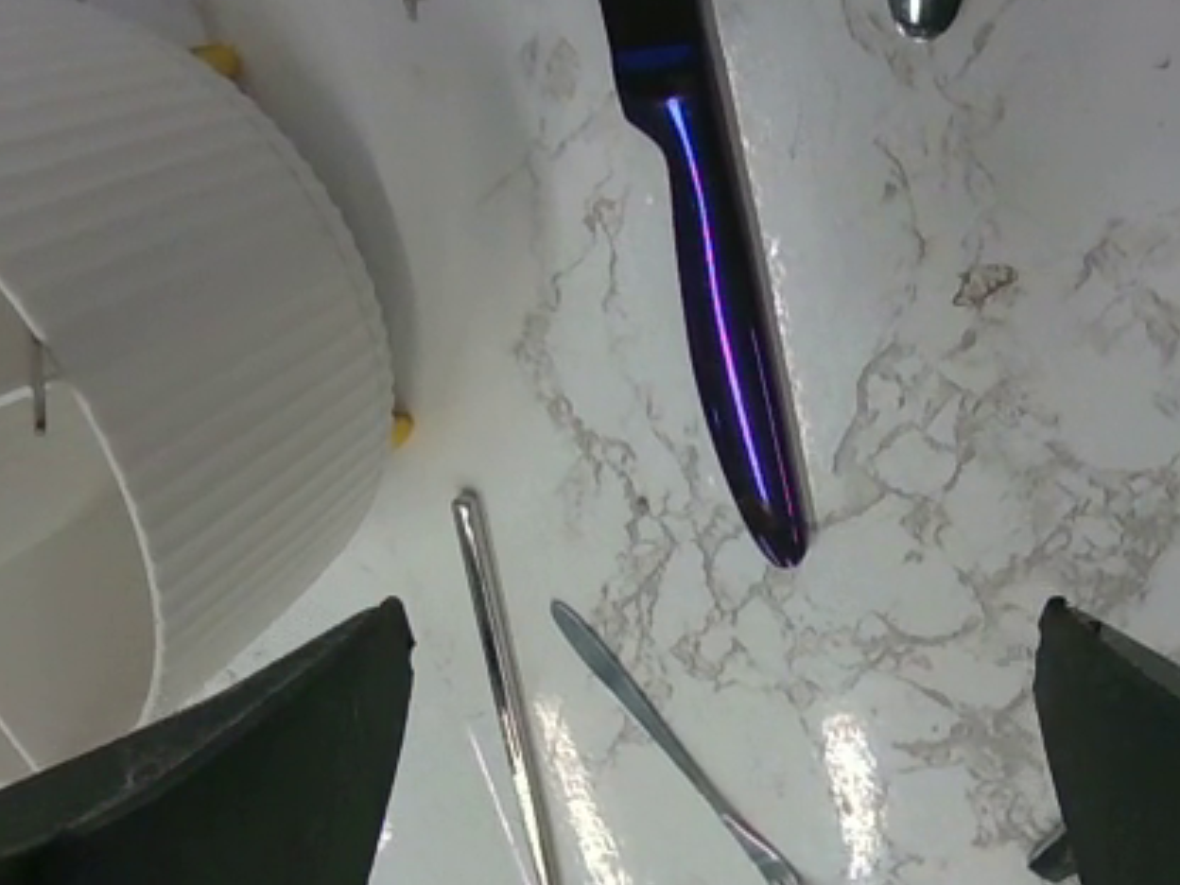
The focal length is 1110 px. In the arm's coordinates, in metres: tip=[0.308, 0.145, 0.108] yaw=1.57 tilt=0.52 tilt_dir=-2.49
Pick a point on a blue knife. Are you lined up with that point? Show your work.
Blue knife: at (710, 279)
Where the gripper would land: (870, 383)
Offset right in the image ≈ -0.033 m
Offset up in the image ≈ 0.020 m
Image right, in the arm's axes = (cos(yaw), sin(yaw)) = (cos(1.57), sin(1.57)) = (0.001, 1.000)
Image up, in the arm's axes = (-sin(yaw), cos(yaw)) = (-1.000, 0.001)
Move = offset right × image right + offset up × image up = -0.033 × (0.001, 1.000) + 0.020 × (-1.000, 0.001) = (-0.020, -0.033) m
Target = tip + move = (0.308, 0.145) + (-0.020, -0.033) = (0.288, 0.112) m
Length of the move = √((-0.020)² + (-0.033)²) = 0.039 m
Lined up (within 0.02 m)? 0.039 ≥ 0.02, so no
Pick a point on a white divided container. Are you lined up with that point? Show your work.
White divided container: at (143, 336)
Where the gripper would land: (870, 383)
Offset right in the image ≈ -0.101 m
Offset up in the image ≈ 0.027 m
Image right, in the arm's axes = (cos(yaw), sin(yaw)) = (cos(1.57), sin(1.57)) = (0.001, 1.000)
Image up, in the arm's axes = (-sin(yaw), cos(yaw)) = (-1.000, 0.001)
Move = offset right × image right + offset up × image up = -0.101 × (0.001, 1.000) + 0.027 × (-1.000, 0.001) = (-0.027, -0.101) m
Target = tip + move = (0.308, 0.145) + (-0.027, -0.101) = (0.281, 0.044) m
Length of the move = √((-0.027)² + (-0.101)²) = 0.105 m
Lined up (within 0.02 m)? 0.105 ≥ 0.02, so no
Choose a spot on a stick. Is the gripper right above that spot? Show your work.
Stick: at (511, 730)
Where the gripper would land: (870, 383)
Offset right in the image ≈ -0.096 m
Offset up in the image ≈ -0.116 m
Image right, in the arm's axes = (cos(yaw), sin(yaw)) = (cos(1.57), sin(1.57)) = (0.001, 1.000)
Image up, in the arm's axes = (-sin(yaw), cos(yaw)) = (-1.000, 0.001)
Move = offset right × image right + offset up × image up = -0.096 × (0.001, 1.000) + (-0.116) × (-1.000, 0.001) = (0.116, -0.096) m
Target = tip + move = (0.308, 0.145) + (0.116, -0.096) = (0.424, 0.049) m
Length of the move = √(0.116² + (-0.096)²) = 0.151 m
Lined up (within 0.02 m)? 0.151 ≥ 0.02, so no
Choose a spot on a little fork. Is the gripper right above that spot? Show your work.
Little fork: at (662, 730)
Where the gripper would land: (870, 383)
Offset right in the image ≈ -0.051 m
Offset up in the image ≈ -0.107 m
Image right, in the arm's axes = (cos(yaw), sin(yaw)) = (cos(1.57), sin(1.57)) = (0.001, 1.000)
Image up, in the arm's axes = (-sin(yaw), cos(yaw)) = (-1.000, 0.001)
Move = offset right × image right + offset up × image up = -0.051 × (0.001, 1.000) + (-0.107) × (-1.000, 0.001) = (0.107, -0.051) m
Target = tip + move = (0.308, 0.145) + (0.107, -0.051) = (0.415, 0.094) m
Length of the move = √(0.107² + (-0.051)²) = 0.119 m
Lined up (within 0.02 m)? 0.119 ≥ 0.02, so no
